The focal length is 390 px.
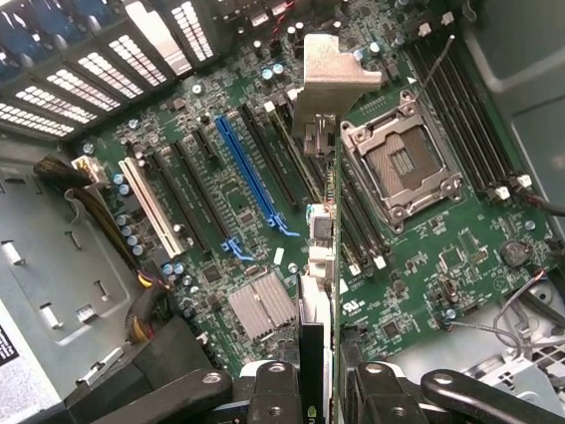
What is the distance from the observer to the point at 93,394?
19.2 cm

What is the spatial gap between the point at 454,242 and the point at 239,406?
278mm

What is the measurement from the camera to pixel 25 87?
226 mm

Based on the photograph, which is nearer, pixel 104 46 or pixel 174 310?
pixel 104 46

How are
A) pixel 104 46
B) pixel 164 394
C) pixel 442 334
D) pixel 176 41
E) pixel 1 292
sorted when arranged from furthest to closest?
pixel 442 334
pixel 176 41
pixel 104 46
pixel 1 292
pixel 164 394

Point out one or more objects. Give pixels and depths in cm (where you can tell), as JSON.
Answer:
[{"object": "gpu", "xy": [316, 311]}, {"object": "CPU socket", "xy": [401, 161], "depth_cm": 32.1}]

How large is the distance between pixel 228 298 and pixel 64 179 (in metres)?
0.148

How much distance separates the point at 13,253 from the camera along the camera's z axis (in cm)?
20.7

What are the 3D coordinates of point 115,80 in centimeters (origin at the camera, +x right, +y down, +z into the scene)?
(-11.3, -8.9, 27.1)

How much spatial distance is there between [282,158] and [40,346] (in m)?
0.208

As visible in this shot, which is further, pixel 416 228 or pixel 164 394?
pixel 416 228

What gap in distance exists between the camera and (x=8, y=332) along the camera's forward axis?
0.598 ft

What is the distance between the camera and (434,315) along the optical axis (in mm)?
328

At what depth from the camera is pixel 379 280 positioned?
32.6cm

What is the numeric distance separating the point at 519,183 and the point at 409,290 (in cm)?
12.4

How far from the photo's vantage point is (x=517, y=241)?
0.323 m

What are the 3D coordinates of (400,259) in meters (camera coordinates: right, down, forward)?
(0.099, 0.040, 0.326)

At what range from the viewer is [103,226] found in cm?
31.0
